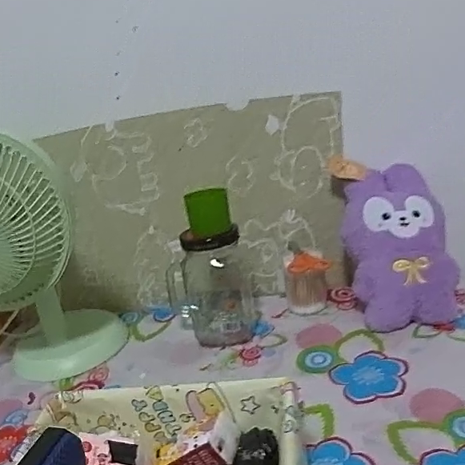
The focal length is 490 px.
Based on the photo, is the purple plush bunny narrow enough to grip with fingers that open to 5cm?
No.
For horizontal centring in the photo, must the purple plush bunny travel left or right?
left
